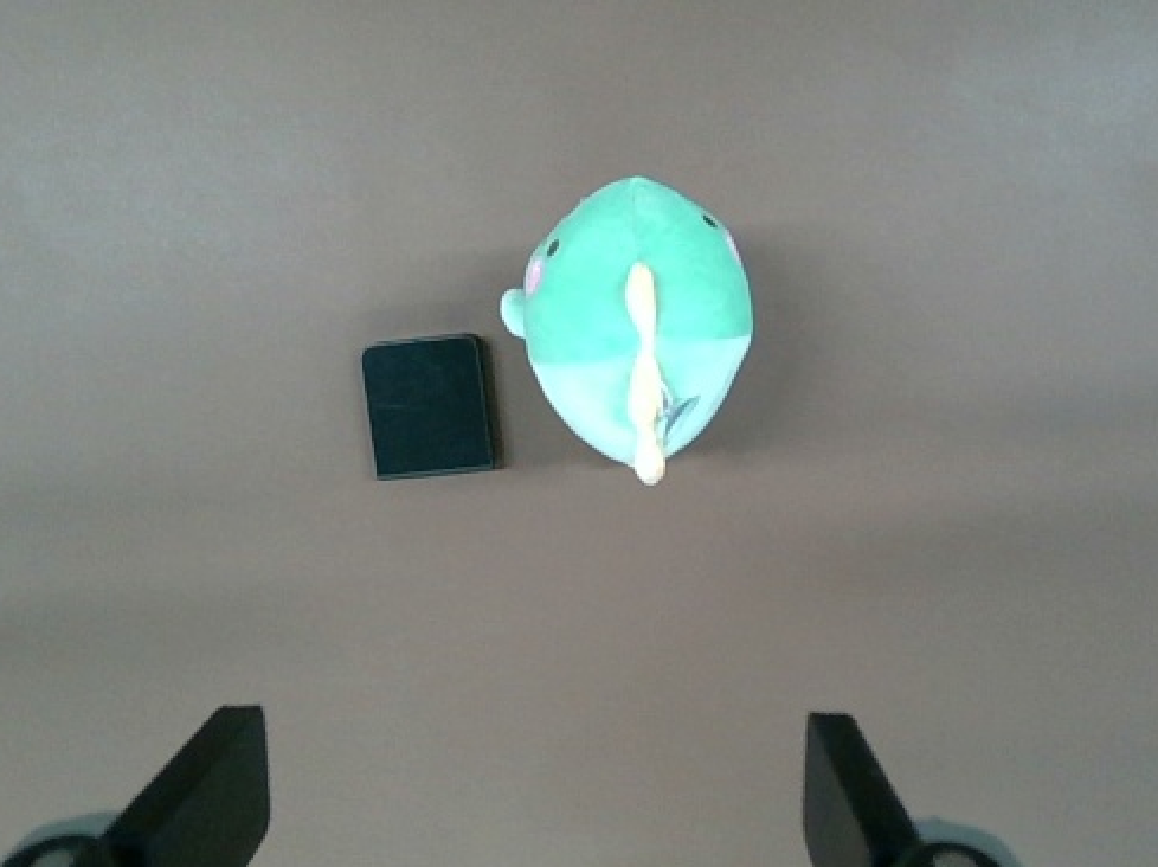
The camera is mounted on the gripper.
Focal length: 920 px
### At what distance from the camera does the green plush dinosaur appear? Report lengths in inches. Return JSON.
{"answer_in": 14.8}

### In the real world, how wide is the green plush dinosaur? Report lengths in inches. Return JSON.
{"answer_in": 4.1}

